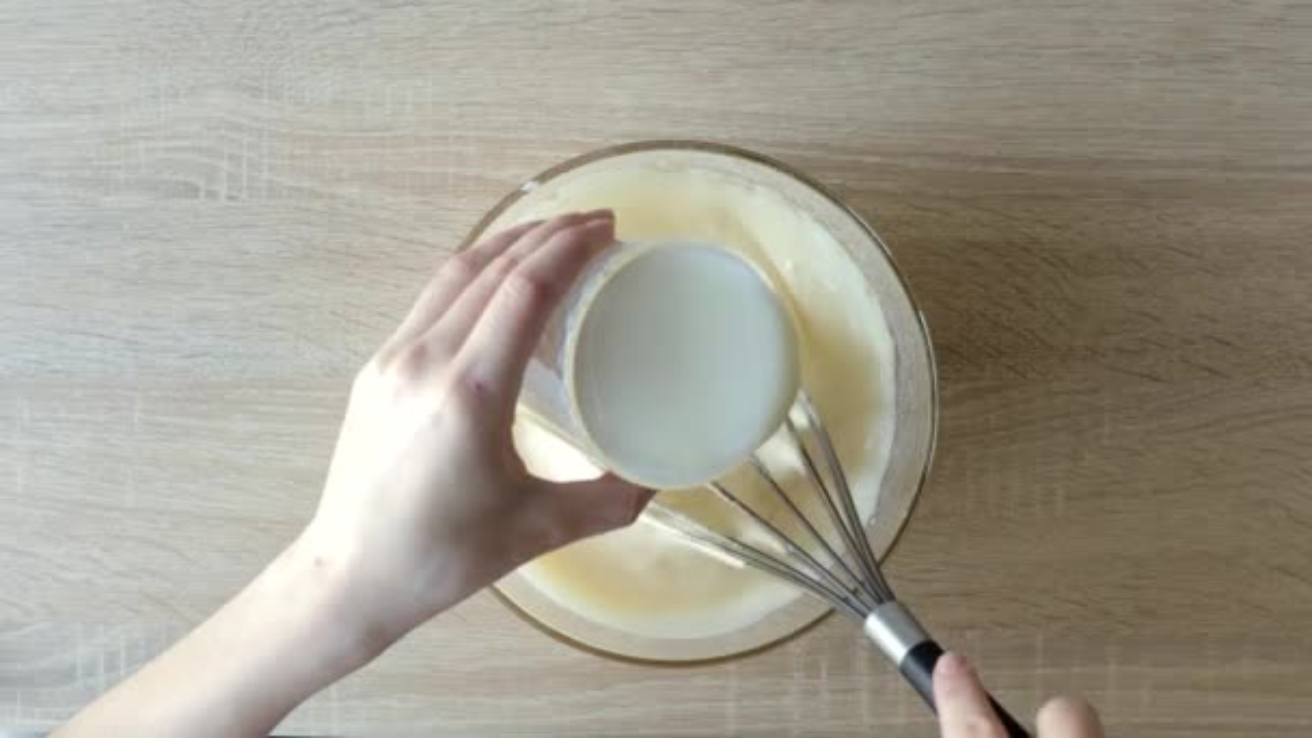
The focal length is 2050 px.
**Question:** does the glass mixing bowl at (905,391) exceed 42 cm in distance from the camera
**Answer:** Yes

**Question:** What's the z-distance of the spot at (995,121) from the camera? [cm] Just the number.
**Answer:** 101.9

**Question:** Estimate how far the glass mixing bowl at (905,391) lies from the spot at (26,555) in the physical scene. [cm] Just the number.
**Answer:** 44.6

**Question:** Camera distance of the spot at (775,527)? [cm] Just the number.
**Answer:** 98.1

